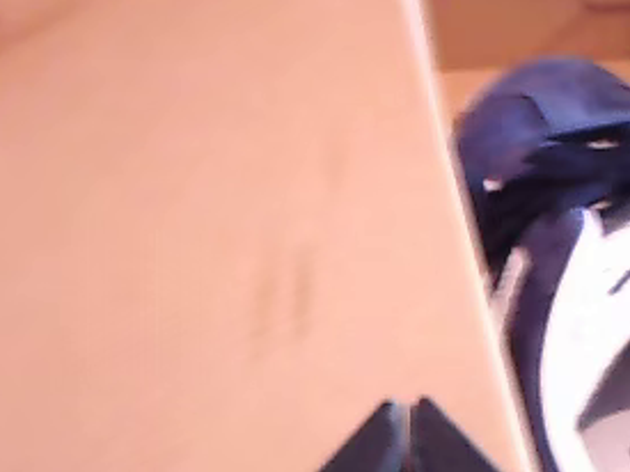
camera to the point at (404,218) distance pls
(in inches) approximately 9.2 inches
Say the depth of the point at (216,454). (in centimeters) approximately 21.8 centimeters
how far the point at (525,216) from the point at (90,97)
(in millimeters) approximately 162 millimeters
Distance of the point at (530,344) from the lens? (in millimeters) approximately 247 millimeters
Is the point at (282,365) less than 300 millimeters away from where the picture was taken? yes
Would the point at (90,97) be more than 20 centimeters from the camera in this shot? yes
